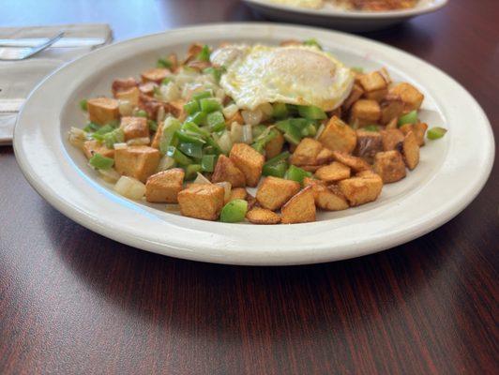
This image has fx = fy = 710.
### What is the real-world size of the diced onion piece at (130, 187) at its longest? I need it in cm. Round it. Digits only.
2

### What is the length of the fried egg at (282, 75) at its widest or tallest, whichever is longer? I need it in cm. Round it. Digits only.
10

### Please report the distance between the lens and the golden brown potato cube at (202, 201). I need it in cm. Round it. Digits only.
41

